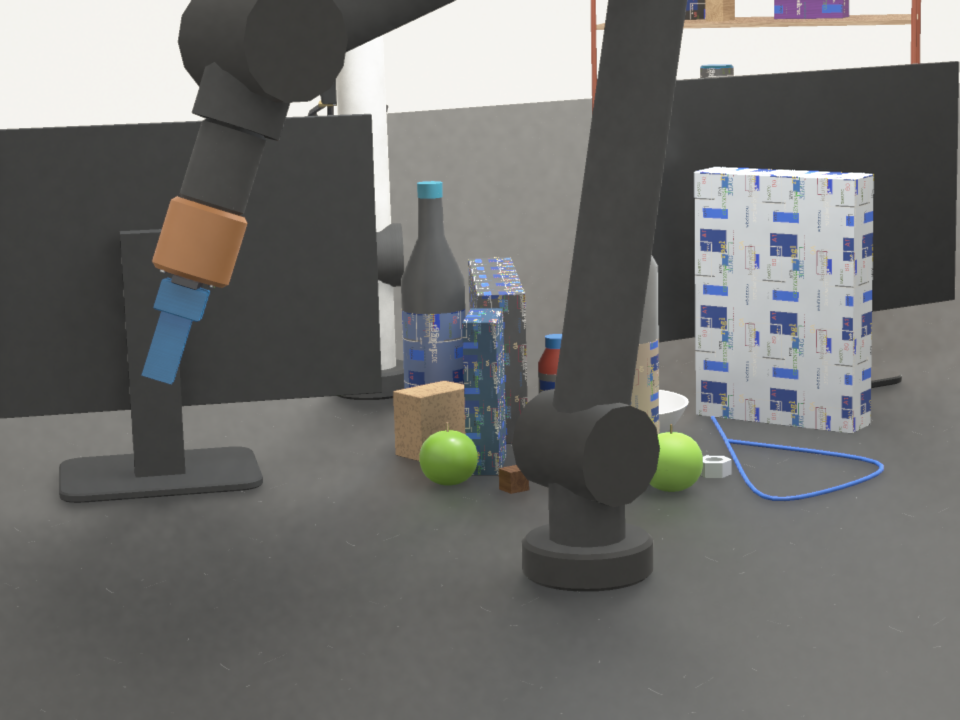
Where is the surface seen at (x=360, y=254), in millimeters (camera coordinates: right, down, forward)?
(-133, -118, 2284)

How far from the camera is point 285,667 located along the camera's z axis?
1673 mm

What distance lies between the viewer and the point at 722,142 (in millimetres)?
2563

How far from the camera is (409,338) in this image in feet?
7.979

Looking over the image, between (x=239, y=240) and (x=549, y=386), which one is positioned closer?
(x=239, y=240)

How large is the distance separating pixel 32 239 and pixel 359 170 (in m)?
0.363

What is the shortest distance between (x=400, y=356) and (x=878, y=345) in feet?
2.240

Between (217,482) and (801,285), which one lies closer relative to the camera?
(217,482)

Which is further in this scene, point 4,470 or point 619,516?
point 4,470

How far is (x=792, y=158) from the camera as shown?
2.624 metres

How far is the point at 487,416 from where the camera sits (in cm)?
224.8

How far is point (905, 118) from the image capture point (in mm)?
2709

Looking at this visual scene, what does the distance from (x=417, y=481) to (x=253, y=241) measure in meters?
0.320

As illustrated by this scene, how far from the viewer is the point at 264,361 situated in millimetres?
2286

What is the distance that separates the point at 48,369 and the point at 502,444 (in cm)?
50.7

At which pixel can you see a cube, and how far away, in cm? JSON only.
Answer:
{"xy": [512, 480], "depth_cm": 218.3}

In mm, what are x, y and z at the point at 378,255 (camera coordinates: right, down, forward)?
(-130, -134, 2632)

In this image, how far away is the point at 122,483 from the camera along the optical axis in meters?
2.232
